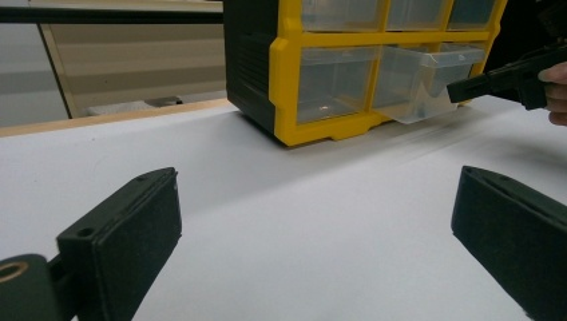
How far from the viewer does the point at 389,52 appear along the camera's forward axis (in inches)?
12.96

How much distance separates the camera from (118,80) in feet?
4.042

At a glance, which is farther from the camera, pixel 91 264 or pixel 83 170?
pixel 83 170

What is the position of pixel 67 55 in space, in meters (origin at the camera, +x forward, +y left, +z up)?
(1.108, 0.834, 0.405)

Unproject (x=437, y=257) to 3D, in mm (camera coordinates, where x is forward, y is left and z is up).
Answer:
(198, -106, -67)

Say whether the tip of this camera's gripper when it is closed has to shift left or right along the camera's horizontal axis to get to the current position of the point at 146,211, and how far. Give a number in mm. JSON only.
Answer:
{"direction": "left", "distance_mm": 44}

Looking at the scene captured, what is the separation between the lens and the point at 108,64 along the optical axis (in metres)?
1.191

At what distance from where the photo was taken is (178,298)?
0.536ft

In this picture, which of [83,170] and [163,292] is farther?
[83,170]

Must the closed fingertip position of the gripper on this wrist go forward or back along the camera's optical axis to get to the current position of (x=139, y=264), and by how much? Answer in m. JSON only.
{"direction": "back", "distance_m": 0.044}

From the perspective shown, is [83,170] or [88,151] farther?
[88,151]

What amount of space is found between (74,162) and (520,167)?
46.8 centimetres

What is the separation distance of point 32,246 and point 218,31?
136.8 cm

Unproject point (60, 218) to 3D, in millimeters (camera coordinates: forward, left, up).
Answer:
(215, 167, -43)

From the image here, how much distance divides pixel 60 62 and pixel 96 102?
18.6cm

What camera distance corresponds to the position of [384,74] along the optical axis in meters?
0.343

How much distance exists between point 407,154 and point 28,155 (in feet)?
1.315

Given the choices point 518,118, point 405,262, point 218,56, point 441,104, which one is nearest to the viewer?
point 405,262

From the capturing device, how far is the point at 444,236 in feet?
0.712

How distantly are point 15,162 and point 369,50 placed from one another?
0.379m

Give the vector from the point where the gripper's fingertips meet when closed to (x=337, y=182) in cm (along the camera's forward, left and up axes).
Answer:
(16.2, -4.1, -1.3)

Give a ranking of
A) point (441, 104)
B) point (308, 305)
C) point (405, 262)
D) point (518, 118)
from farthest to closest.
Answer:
point (518, 118), point (441, 104), point (405, 262), point (308, 305)

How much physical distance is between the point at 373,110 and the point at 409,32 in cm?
10.1

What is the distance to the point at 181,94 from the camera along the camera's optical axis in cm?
139.3

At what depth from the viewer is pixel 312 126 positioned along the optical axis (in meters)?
0.325

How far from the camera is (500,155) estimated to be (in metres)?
0.339

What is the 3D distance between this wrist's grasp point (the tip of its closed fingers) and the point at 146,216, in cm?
6.1
